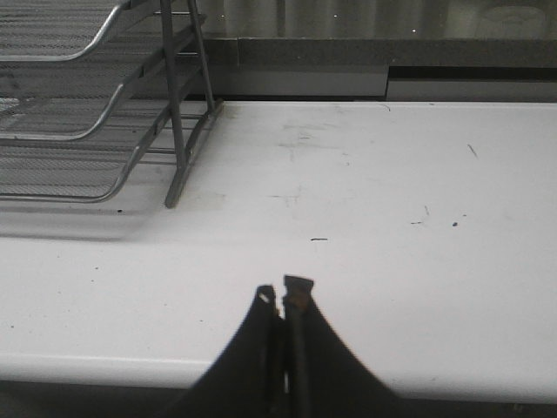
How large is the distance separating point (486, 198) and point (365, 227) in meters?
0.131

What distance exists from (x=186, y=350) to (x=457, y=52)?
51.6 cm

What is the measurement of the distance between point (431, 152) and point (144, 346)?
1.231ft

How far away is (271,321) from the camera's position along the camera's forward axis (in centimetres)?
9.1

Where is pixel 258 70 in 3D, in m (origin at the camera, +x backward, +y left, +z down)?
(-0.611, 0.034, -0.184)

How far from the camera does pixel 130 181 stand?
45.9 centimetres

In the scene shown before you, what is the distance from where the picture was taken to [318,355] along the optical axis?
0.078 metres

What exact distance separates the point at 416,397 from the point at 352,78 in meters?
0.455

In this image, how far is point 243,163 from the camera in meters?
0.491

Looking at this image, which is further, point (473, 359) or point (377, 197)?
point (377, 197)

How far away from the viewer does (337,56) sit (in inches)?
23.26

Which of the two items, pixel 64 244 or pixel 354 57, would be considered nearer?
pixel 64 244

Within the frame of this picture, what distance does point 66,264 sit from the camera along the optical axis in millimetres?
354

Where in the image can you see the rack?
(96, 114)

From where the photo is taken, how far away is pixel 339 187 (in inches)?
17.49

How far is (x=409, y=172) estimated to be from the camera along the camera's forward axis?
465 mm

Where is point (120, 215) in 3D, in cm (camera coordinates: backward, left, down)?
(-40.9, 15.4, 1.5)

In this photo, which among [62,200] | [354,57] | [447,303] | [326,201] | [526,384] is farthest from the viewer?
[354,57]
